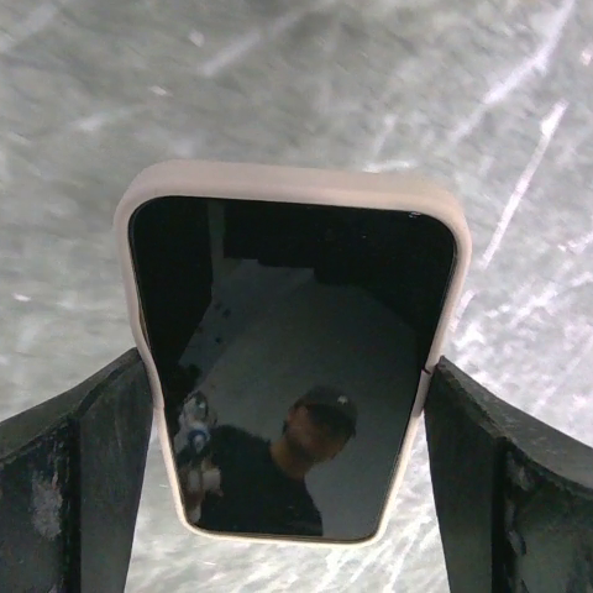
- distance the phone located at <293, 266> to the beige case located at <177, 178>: 0.03 m
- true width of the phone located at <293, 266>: 0.07 m
